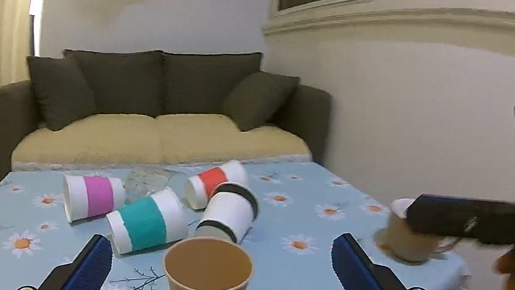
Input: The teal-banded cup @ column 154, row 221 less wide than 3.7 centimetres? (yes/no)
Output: No
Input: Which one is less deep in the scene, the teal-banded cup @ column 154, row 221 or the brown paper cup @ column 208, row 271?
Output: brown paper cup
